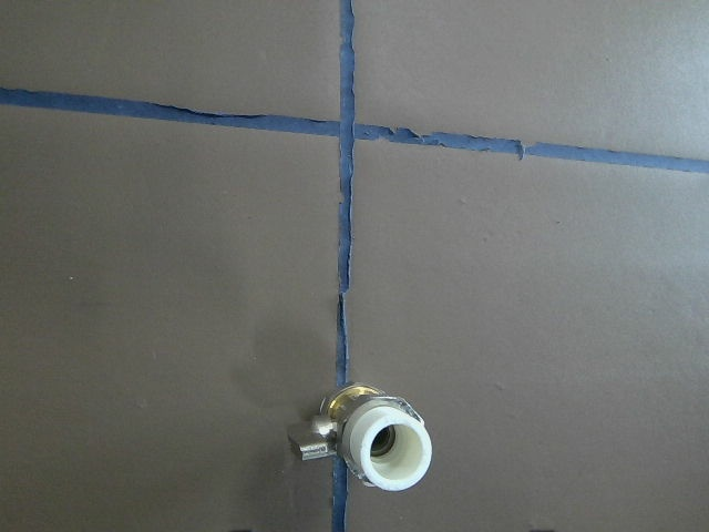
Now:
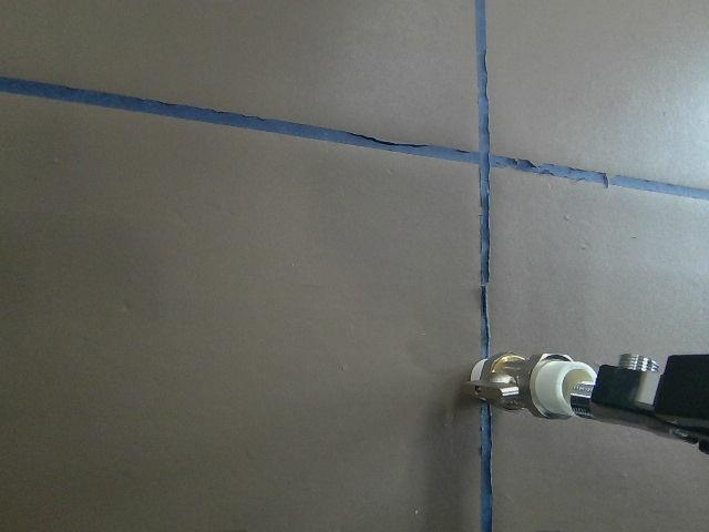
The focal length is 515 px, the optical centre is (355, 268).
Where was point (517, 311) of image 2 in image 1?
[389, 324]
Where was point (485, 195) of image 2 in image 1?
[347, 177]
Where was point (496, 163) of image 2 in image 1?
[364, 134]
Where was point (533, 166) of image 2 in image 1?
[416, 136]
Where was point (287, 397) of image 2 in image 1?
[63, 446]
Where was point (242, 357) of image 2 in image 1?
out of view
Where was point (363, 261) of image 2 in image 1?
[172, 269]
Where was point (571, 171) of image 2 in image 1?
[470, 140]
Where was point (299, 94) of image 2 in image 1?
[83, 57]
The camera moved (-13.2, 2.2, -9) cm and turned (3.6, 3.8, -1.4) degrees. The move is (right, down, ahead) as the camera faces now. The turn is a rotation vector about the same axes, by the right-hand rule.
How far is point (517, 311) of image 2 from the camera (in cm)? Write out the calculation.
In image 1: (389, 324)
Lens distortion: small
Without the rotation = (389, 324) rotated by (-3.6, -3.8, 1.4) degrees = (353, 357)
Parallax in x = 353 − 517 = -164 px
Pixels from centre = 353 − 355 = -2 px
Depth = (focal length × move right − pixels from centre × move ahead) ÷ parallax = (515 × (-13.2) − (-2) × (-9)) ÷ (-164) = (-6798 − 18) ÷ (-164) = -6816 ÷ (-164) = 41.6 cm
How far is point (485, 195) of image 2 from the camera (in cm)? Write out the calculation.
In image 1: (347, 177)
Lens distortion: small
Without the rotation = (347, 177) rotated by (-3.6, -3.8, 1.4) degrees = (315, 209)
Parallax in x = 315 − 485 = -170 px
Pixels from centre = 315 − 355 = -40 px
Depth = (focal length × move right − pixels from centre × move ahead) ÷ parallax = (515 × (-13.2) − (-40) × (-9)) ÷ (-170) = (-6798 − 360) ÷ (-170) = -7158 ÷ (-170) = 42.1 cm
